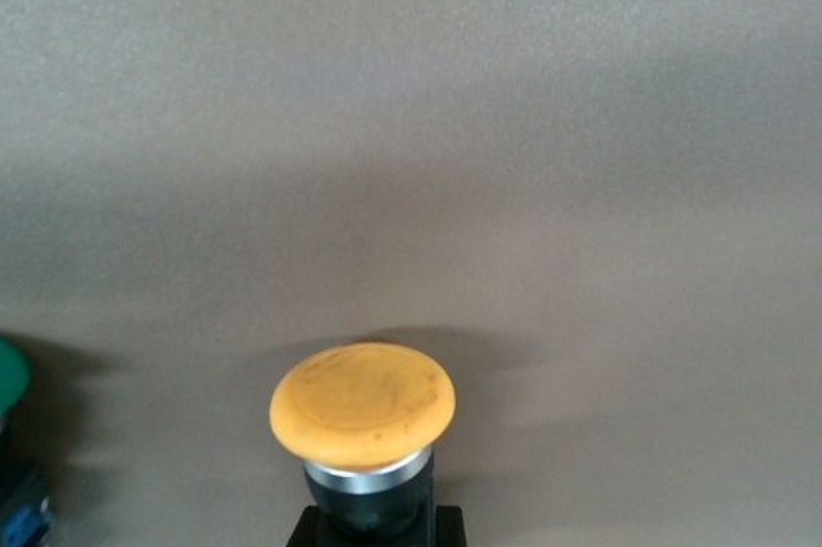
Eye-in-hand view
Hey, how wide's the yellow-capped button? approx. 0.039 m
How far is the yellow-capped button from me, looking through this camera? approx. 0.116 m
